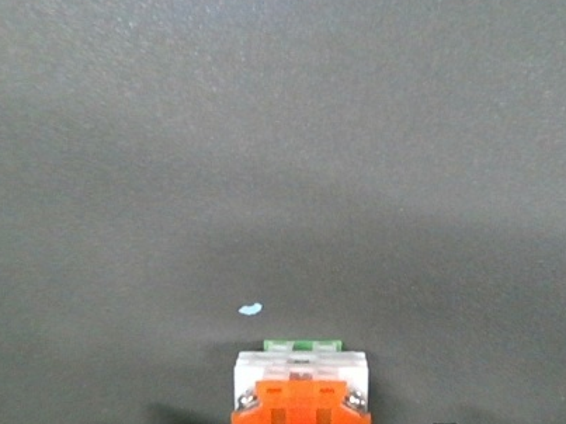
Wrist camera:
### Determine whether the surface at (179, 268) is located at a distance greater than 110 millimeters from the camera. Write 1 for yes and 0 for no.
1

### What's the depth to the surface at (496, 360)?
Approximately 162 millimeters

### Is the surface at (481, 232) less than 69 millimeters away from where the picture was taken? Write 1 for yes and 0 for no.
0

